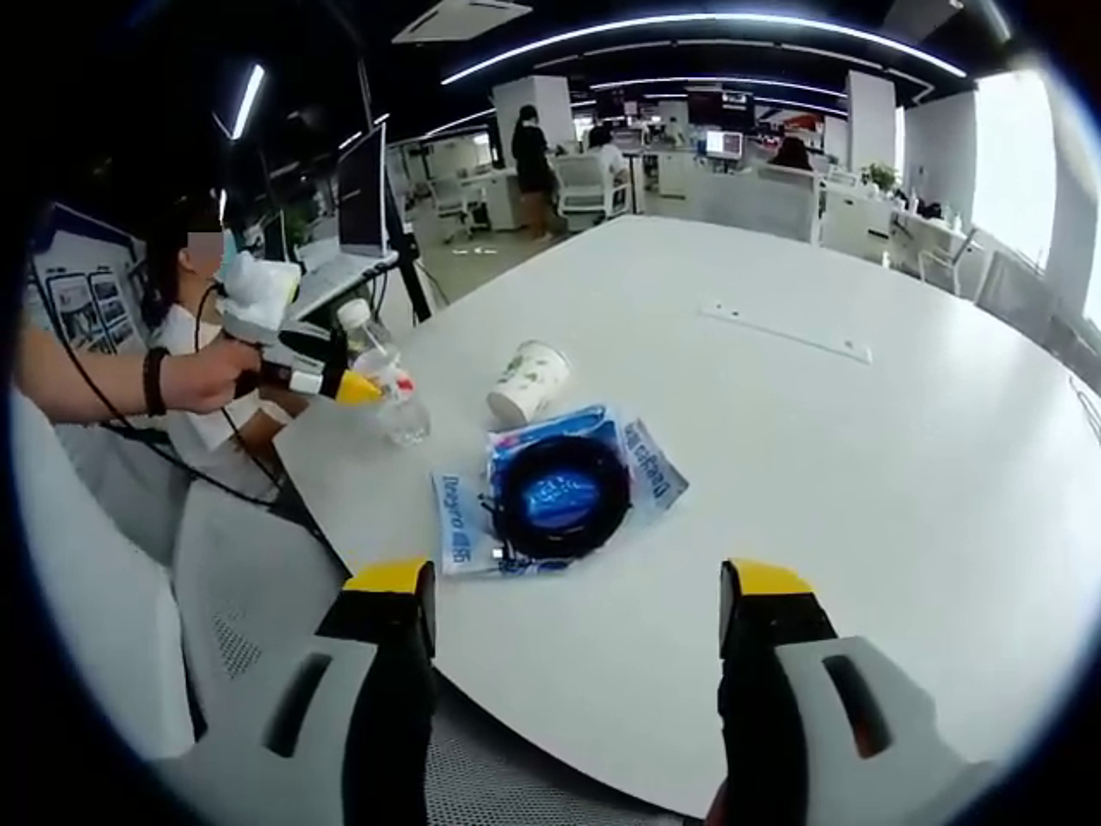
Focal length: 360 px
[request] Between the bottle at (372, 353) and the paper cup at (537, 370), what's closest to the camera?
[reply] The bottle, by the look of it.
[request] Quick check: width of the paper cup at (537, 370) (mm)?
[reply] 58mm, roughly.
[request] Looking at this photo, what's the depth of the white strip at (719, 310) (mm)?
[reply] 535mm, roughly.
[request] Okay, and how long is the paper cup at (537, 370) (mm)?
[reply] It's 96mm long.
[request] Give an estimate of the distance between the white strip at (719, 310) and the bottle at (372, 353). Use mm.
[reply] 498mm or so.
